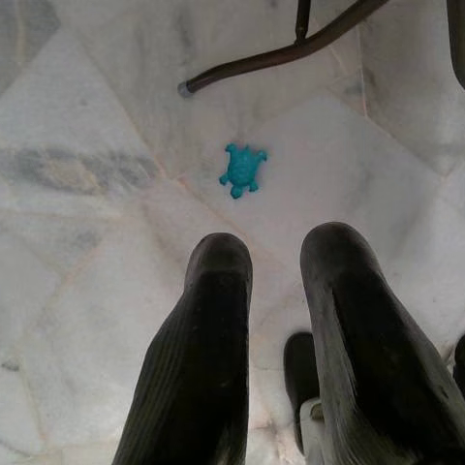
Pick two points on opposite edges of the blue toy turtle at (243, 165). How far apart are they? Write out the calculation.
Real size ≈ 9.0 cm
Opposite edges: (237, 197), (248, 145)
Size in pixels = sqrt((248 - 237)^2 + (197 - 145)^2) = 53 px
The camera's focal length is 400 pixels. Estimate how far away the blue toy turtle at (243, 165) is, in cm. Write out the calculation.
Depth = focal length * real size / size in pixels = 400 * 9.0 / 53 = 67.9 cm
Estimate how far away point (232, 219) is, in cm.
65.8
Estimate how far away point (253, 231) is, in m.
0.655
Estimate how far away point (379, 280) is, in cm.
8.2
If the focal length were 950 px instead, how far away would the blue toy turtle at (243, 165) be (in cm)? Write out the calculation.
Depth = focal length * real size / size in pixels = 950 * 9.0 / 53 = 161.3 cm
